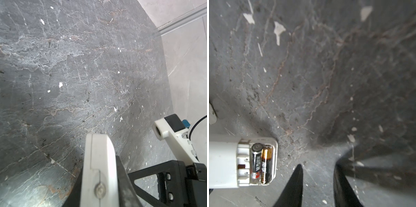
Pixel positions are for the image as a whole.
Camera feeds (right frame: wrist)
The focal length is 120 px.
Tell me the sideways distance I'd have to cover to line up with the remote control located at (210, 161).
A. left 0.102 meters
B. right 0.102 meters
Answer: A
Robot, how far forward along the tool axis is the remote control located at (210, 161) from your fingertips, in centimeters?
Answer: 1.4 centimeters.
